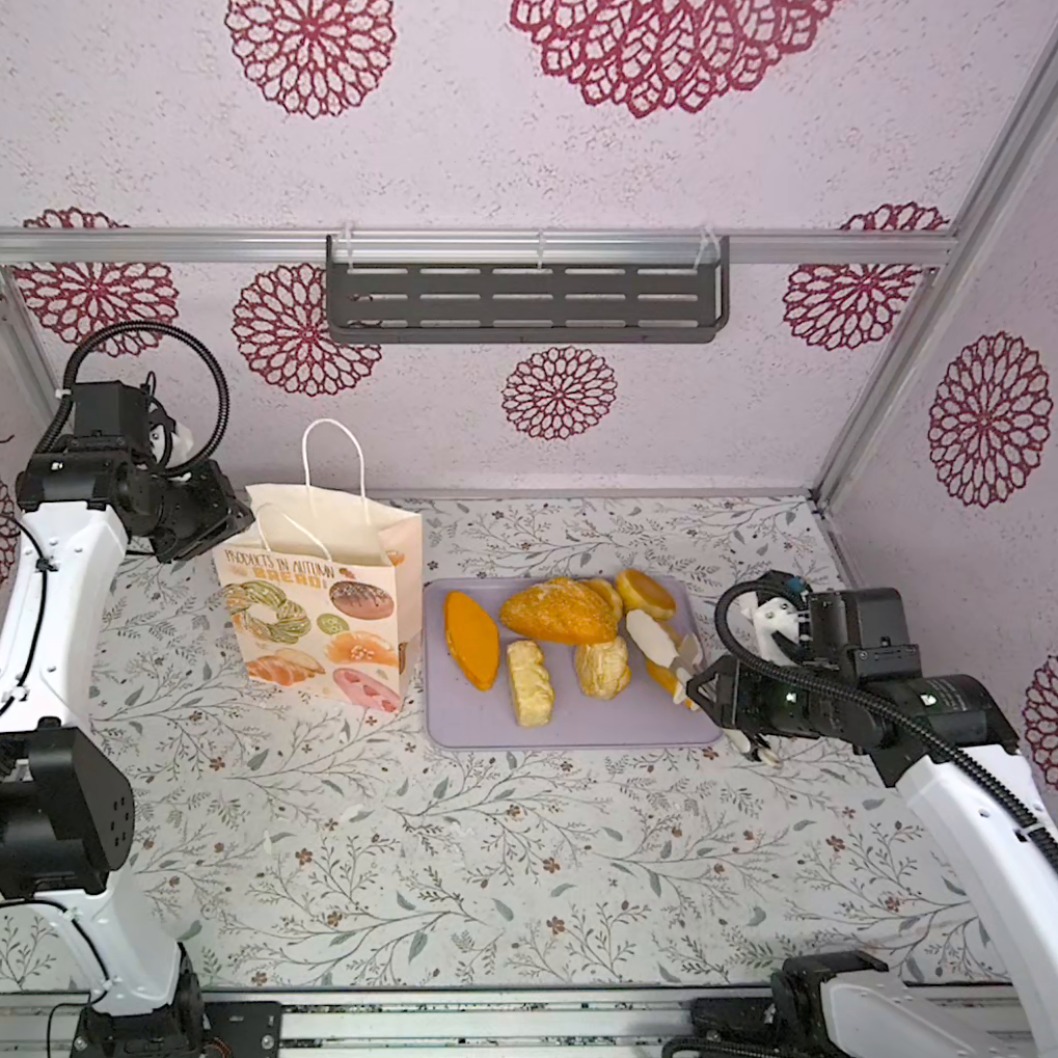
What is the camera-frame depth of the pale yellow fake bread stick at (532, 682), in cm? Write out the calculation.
Real size ≈ 11.2 cm
Edges: (527, 638), (538, 727)
Size in the image = √((538 - 527)² + (727 - 638)²) = 90 px
Focal length ≈ 770 px
Depth = focal length × real size / size in the image = 770 × 11.2 / 90 = 95.8 cm
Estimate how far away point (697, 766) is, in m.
0.946
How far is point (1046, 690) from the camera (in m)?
0.853
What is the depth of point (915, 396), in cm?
107.8
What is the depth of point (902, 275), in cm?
100.3
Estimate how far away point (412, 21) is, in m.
0.781
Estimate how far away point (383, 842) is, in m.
0.886
